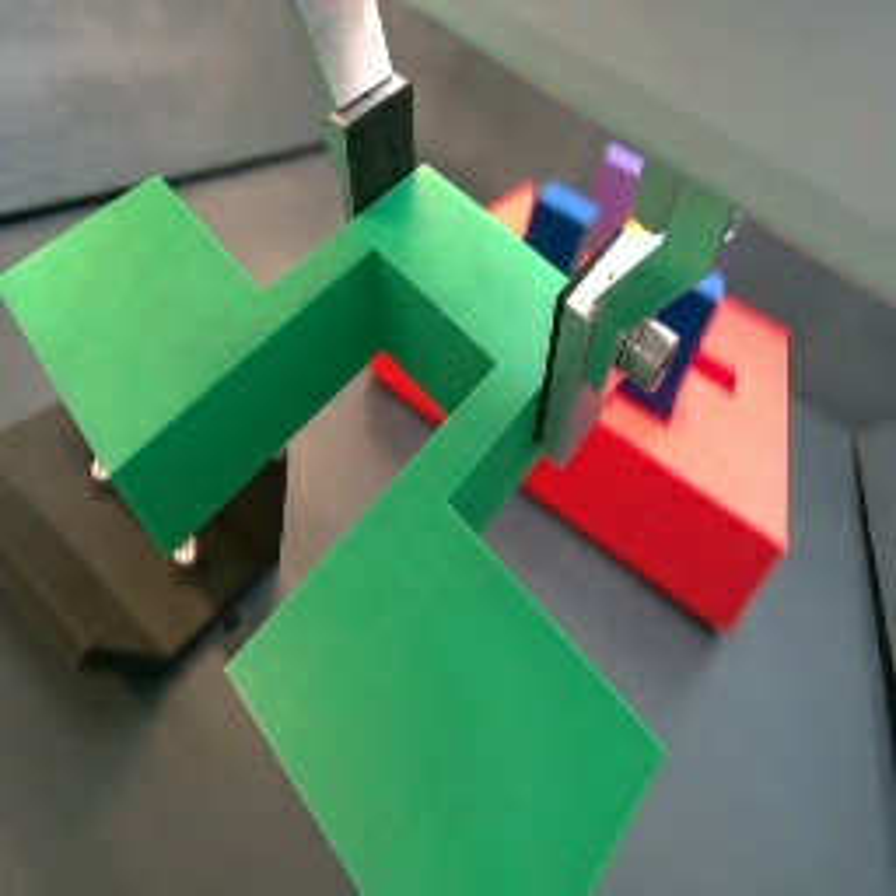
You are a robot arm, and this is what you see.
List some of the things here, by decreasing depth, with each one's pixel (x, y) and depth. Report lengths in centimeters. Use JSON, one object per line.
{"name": "purple block", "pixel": [614, 187], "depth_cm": 39.3}
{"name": "blue block", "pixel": [561, 218], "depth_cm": 28.4}
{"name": "blue block", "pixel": [687, 316], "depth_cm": 26.8}
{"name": "red box", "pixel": [694, 502], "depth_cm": 26.4}
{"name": "black plastic base", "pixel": [75, 558], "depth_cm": 20.7}

